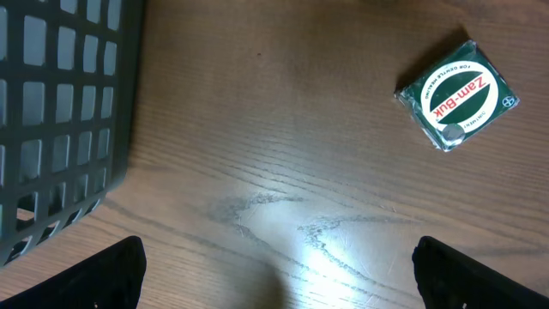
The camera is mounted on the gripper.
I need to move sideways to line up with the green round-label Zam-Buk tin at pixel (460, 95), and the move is 5.6 in right.
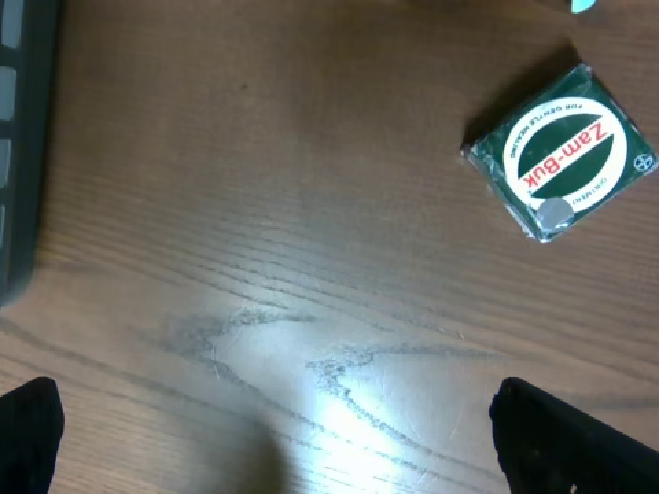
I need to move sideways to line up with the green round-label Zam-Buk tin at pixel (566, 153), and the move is 5.6 in right.
